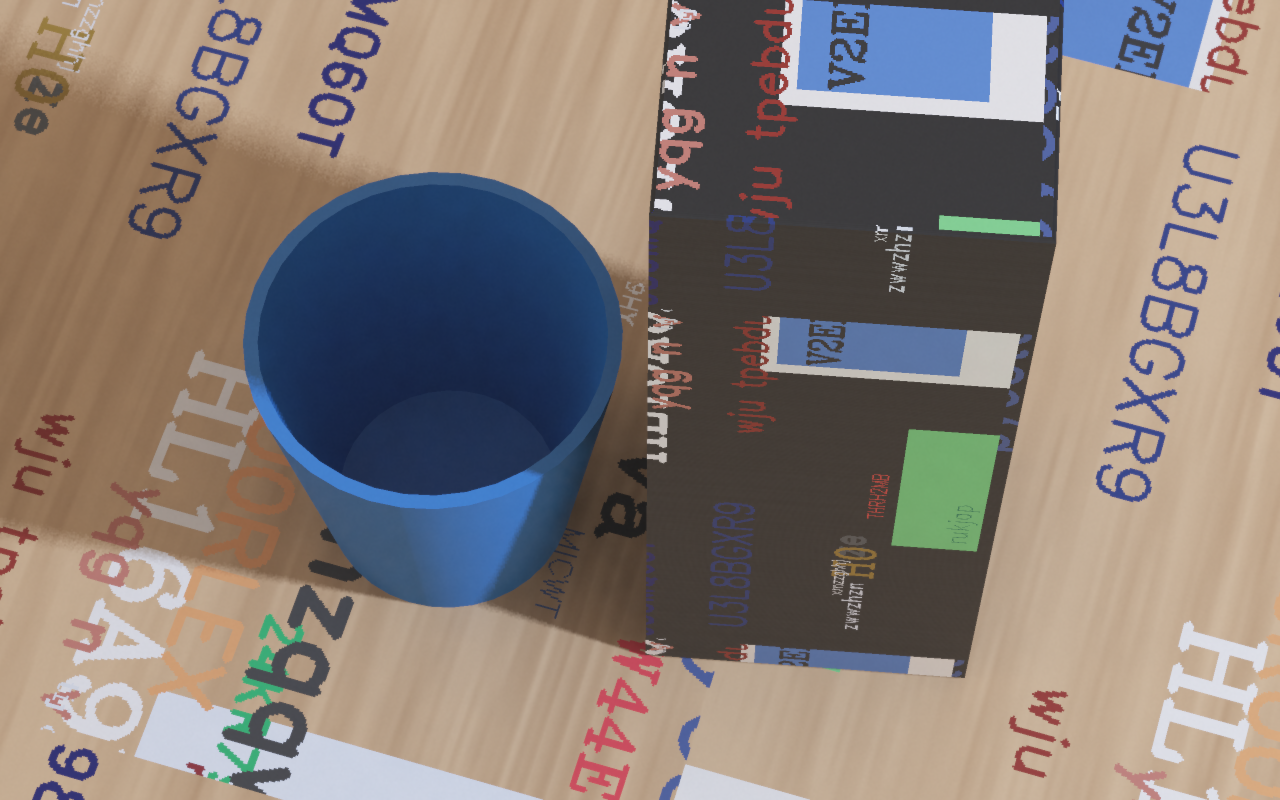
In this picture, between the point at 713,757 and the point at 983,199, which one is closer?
the point at 983,199

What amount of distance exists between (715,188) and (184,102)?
10.49 inches

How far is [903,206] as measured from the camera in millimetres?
632

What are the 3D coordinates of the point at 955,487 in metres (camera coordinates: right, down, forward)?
(0.061, 0.017, 0.719)

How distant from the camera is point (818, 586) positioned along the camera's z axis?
0.77m

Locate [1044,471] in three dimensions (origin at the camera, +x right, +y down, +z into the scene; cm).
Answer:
(9.0, 1.6, 82.7)

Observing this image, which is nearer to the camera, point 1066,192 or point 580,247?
point 580,247

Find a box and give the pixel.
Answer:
(842, 320)

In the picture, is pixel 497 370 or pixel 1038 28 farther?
pixel 497 370

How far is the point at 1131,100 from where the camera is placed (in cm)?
87.0

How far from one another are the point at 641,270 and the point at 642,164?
0.03 metres

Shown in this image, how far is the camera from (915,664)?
2.624 feet

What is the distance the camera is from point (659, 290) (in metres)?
0.66

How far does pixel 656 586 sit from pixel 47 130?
0.648 ft

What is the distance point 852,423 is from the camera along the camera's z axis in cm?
69.8

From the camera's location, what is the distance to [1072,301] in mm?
846

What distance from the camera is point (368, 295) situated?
79.6cm

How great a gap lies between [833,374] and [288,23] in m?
0.25
